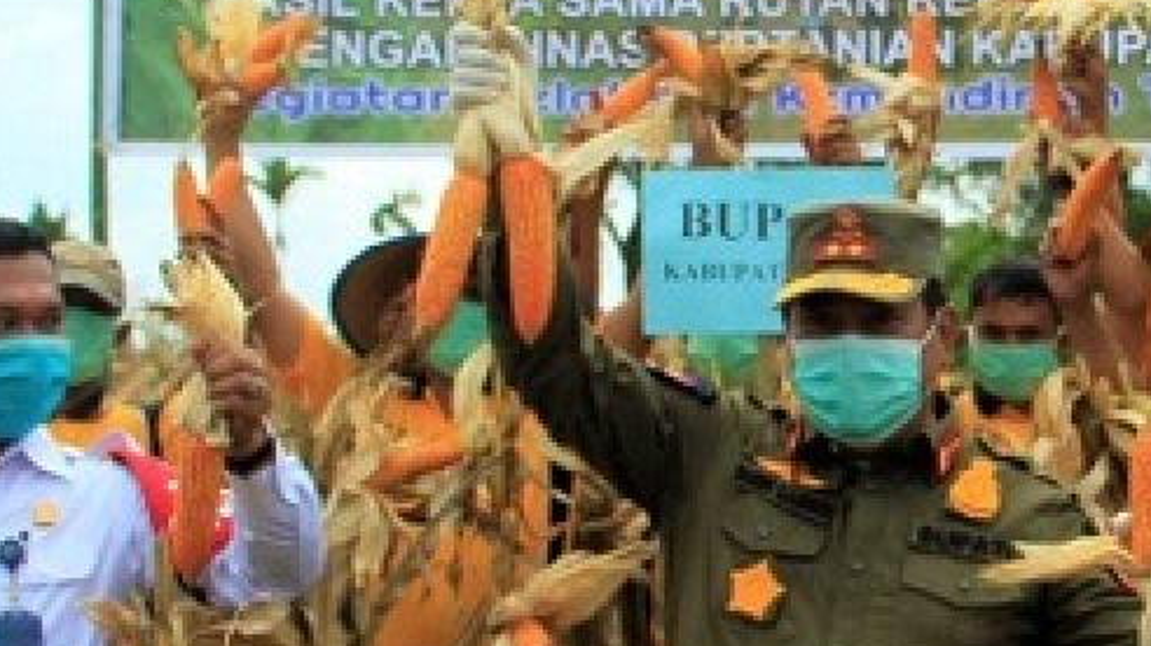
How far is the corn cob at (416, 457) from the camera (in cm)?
572.7
